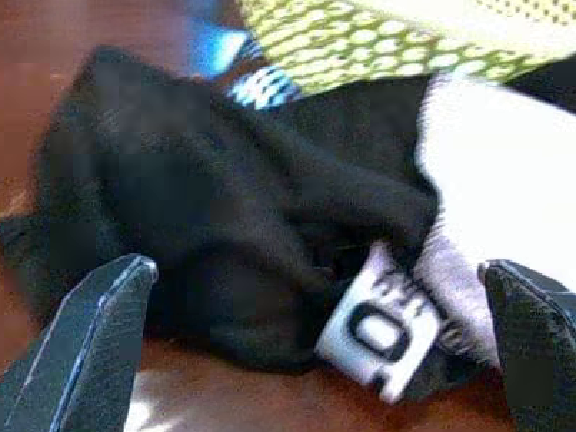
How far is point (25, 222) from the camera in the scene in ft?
0.651

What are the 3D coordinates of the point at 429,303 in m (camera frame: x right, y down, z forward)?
(0.043, 0.027, 0.177)

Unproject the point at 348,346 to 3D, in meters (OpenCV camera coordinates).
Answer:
(0.018, 0.039, 0.177)

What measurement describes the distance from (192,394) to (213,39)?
209mm

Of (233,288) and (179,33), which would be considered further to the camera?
(179,33)

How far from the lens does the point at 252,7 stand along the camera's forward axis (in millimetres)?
252

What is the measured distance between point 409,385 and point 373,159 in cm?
7.2

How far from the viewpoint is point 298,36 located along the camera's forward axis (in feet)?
0.771

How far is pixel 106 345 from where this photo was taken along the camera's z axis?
83mm

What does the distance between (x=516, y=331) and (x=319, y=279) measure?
81mm

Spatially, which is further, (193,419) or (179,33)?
(179,33)

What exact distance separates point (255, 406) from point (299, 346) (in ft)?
0.075

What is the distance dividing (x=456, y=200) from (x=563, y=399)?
0.325 feet

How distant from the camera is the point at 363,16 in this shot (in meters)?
0.204

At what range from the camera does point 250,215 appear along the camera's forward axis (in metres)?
0.164

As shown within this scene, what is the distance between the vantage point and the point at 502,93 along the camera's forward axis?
193 millimetres

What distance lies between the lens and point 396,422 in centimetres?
18.5

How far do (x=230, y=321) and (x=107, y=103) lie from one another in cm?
7.5

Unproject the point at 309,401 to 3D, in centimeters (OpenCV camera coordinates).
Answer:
(0.7, 5.9, 18.6)

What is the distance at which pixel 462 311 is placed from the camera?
0.172 meters

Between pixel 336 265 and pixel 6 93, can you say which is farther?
pixel 6 93
